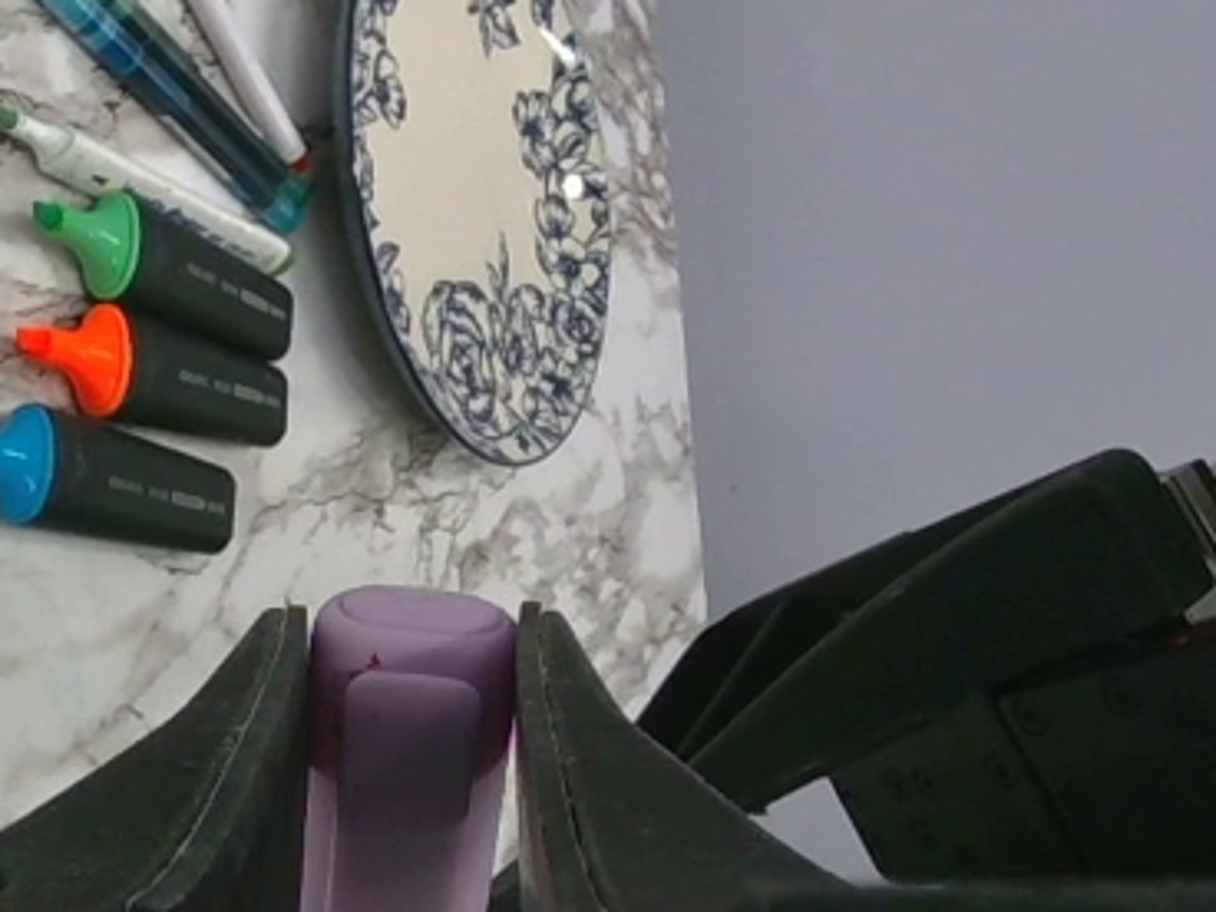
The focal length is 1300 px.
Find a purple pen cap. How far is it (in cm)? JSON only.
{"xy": [411, 662], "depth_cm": 13.5}
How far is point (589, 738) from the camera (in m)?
0.103
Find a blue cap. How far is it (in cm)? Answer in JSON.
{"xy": [14, 460], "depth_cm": 27.5}
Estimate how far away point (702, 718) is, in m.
0.219
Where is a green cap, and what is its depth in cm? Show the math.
Pixel: (104, 232)
Endpoints: (86, 208), (101, 300)
Size in pixels = √((101 − 86)² + (300 − 208)²) = 93 px
Real size ≈ 2.2 cm
Distance from the camera = focal length × real size / size in pixels = 1300 × 2.2 / 93 = 30.8 cm
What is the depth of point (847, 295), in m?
0.747
